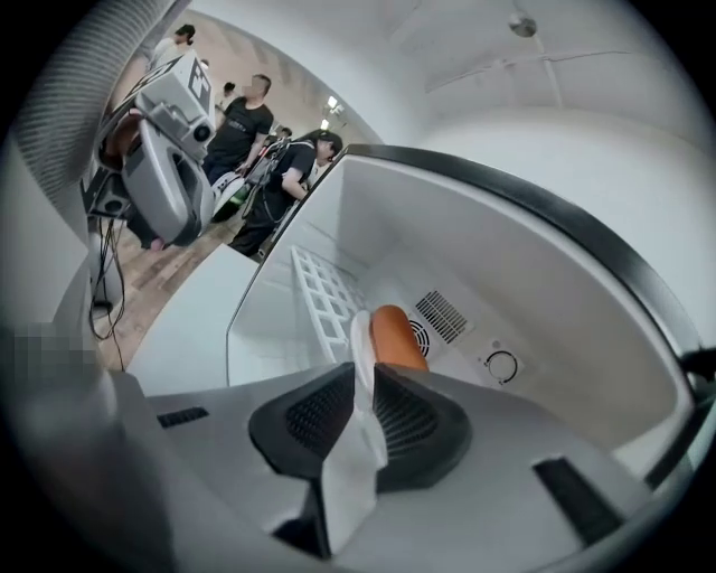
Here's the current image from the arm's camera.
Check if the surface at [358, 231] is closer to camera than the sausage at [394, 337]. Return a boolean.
false
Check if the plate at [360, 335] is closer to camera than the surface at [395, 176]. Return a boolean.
false
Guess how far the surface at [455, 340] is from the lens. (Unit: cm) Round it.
24 cm
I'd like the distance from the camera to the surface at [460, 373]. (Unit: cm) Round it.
22 cm
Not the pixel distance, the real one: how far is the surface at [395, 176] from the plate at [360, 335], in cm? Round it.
16 cm
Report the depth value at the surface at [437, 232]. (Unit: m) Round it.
0.17 m
